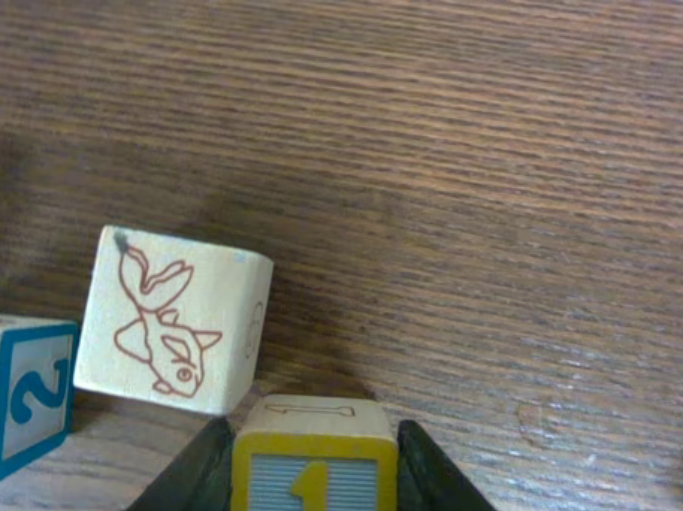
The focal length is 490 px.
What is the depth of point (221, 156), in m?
0.121
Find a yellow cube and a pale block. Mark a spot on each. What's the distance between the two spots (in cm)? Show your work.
Yellow cube: at (317, 447), depth ≈ 8.1 cm
Pale block: at (177, 301), depth ≈ 8.8 cm
Difference in the image plane ≈ 3.5 cm
Depth difference = 8.8 − 8.1 = 0.7 cm
Distance = √(difference in the image plane² + depth difference²) = √(3.5² + 0.7²) = 3.6 cm
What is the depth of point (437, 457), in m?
0.075
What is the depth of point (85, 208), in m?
0.122
